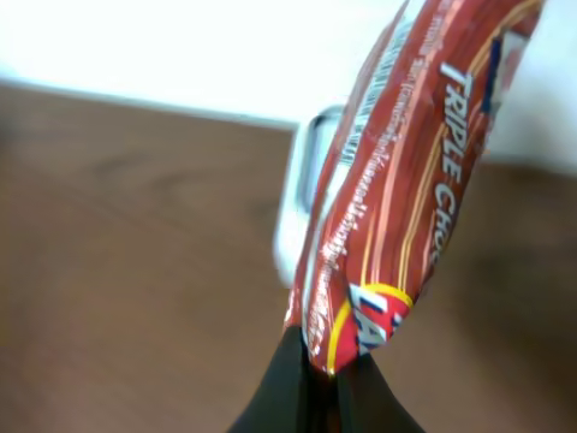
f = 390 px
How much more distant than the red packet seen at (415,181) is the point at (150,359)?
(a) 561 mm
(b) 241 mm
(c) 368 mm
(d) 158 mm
b
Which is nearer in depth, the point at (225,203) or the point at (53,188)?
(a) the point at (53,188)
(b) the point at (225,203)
b
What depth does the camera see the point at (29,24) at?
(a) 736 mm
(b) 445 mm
b
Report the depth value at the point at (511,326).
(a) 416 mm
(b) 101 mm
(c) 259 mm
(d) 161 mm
c
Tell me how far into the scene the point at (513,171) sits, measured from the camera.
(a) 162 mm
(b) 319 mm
b
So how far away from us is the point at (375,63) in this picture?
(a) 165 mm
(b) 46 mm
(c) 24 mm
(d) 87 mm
d
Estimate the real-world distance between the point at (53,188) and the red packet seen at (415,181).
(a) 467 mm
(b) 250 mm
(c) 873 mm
a
